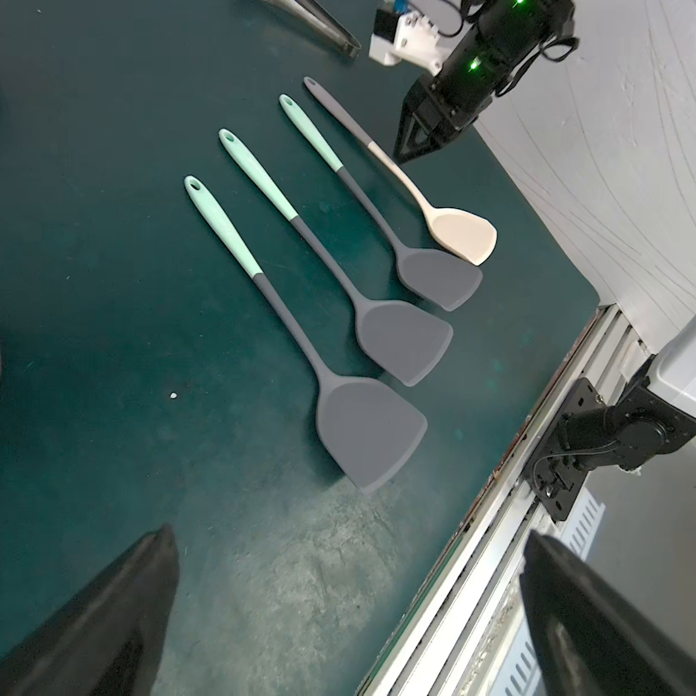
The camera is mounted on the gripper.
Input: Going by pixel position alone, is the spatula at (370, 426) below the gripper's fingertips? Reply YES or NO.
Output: NO
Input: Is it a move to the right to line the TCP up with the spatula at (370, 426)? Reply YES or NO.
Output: YES
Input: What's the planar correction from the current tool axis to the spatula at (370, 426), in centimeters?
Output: Right 1.9 cm, down 14.0 cm
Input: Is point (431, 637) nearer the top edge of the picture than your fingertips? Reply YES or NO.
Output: NO
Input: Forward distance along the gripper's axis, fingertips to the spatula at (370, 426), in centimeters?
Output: Around 21.9 cm
